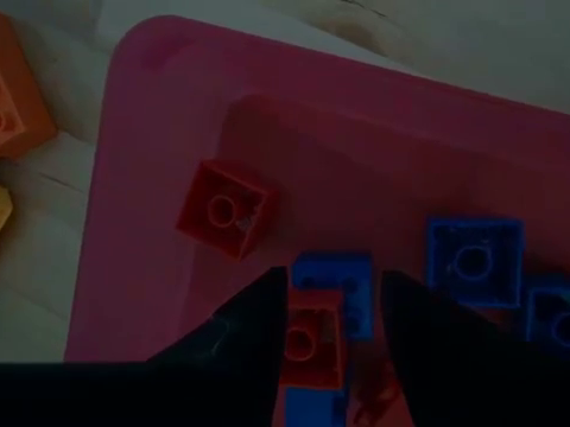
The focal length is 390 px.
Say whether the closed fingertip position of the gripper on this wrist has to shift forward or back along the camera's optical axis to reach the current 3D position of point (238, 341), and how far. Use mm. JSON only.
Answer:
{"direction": "back", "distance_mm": 44}

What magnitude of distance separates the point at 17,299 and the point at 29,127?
102 millimetres

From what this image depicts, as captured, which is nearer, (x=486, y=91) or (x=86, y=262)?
(x=486, y=91)

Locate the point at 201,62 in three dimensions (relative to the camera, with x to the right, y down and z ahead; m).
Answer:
(-0.038, -0.068, 0.175)

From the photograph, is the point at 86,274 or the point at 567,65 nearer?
the point at 567,65

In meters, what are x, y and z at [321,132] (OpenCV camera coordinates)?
(0.016, -0.035, 0.166)

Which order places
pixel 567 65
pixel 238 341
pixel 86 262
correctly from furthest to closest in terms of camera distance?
pixel 86 262
pixel 567 65
pixel 238 341

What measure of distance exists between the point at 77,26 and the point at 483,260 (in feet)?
0.688

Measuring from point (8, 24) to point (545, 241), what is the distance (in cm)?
26.8

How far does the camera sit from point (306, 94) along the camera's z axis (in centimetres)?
16.6

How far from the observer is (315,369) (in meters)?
0.140

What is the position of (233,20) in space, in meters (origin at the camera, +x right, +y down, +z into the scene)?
(-0.022, -0.084, 0.169)

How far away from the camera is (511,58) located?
5.64 inches

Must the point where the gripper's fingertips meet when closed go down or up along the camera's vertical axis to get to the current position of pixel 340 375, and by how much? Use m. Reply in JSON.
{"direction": "down", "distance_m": 0.040}

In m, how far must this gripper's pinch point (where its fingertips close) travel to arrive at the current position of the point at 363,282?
0.046

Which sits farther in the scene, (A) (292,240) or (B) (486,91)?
(A) (292,240)

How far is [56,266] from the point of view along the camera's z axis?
21.4 centimetres

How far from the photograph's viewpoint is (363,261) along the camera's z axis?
15.3cm

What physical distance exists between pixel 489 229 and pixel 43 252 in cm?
22.1

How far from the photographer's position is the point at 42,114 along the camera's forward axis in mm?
194

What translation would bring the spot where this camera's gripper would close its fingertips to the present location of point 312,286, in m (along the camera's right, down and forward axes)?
(-0.004, 0.010, 0.045)

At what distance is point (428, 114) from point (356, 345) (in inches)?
4.19

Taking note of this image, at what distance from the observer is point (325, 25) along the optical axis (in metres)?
0.159

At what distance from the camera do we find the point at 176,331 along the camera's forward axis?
0.200 meters

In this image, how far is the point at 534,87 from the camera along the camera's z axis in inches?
5.62

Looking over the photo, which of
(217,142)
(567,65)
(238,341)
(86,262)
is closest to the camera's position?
(238,341)
